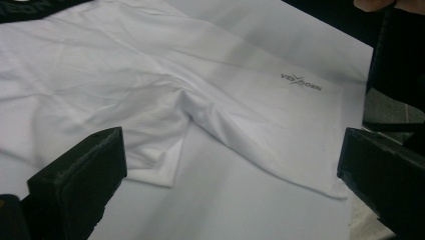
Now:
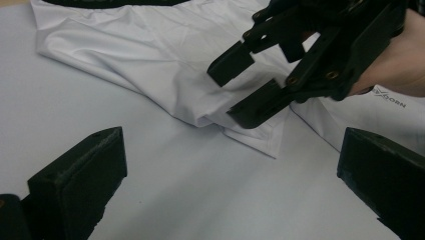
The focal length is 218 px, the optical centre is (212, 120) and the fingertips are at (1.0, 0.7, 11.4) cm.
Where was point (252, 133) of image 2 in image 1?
[138, 164]
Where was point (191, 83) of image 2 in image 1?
[51, 123]
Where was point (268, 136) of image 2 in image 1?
[158, 163]
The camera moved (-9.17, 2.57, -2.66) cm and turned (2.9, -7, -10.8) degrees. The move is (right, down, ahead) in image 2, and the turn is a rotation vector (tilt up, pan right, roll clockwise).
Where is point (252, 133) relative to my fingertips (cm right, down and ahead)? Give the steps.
Same point in image 1: (138, 164)
Lens distortion: small
Corrected for the turn = (138, 164) rotated by (-2.9, 7, 10.8) degrees = (158, 162)
Disparity in x = 158 - 252 = -94 px
Pixels from centre = 158 - 212 = -54 px
Depth = (focal length * move right - pixels from centre * move ahead) / disparity = (218 * (-9.17) - (-54) * (-2.66)) / (-94) = (-1999.06 - 143.64) / (-94) = -2142.7 / (-94) = 22.8 cm
Right of the camera = (x - centre x) * depth / focal length = (252 - 212) * 22.8 / 218 = 4.2 cm
Down from the camera = (y - centre y) * depth / focal length = (133 - 120) * 22.8 / 218 = 1.4 cm
From the fingertips = (right, down, depth) - fingertips = (4.2, 1.4, 22.8) - (1.0, 0.7, 11.4) = (3.2, 0.7, 11.4) cm
Would closing now pinch that exact spot? no
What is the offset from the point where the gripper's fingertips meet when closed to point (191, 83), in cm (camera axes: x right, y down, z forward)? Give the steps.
Same point in image 1: (51, 123)
Lens distortion: small
Corrected for the turn = (51, 123) rotated by (-2.9, 7, 10.8) degrees = (90, 108)
Disparity in x = 90 - 191 = -101 px
Pixels from centre = 90 - 212 = -122 px
Depth = (focal length * move right - pixels from centre * move ahead) / disparity = (218 * (-9.17) - (-122) * (-2.66)) / (-101) = (-1999.06 - 324.52) / (-101) = -2323.58 / (-101) = 23.0 cm
Right of the camera = (x - centre x) * depth / focal length = (191 - 212) * 23.0 / 218 = -2.2 cm
Down from the camera = (y - centre y) * depth / focal length = (83 - 120) * 23.0 / 218 = -3.9 cm
From the fingertips = (right, down, depth) - fingertips = (-2.2, -3.9, 23.0) - (1.0, 0.7, 11.4) = (-3.2, -4.6, 11.6) cm
Would closing now pinch that exact spot? no
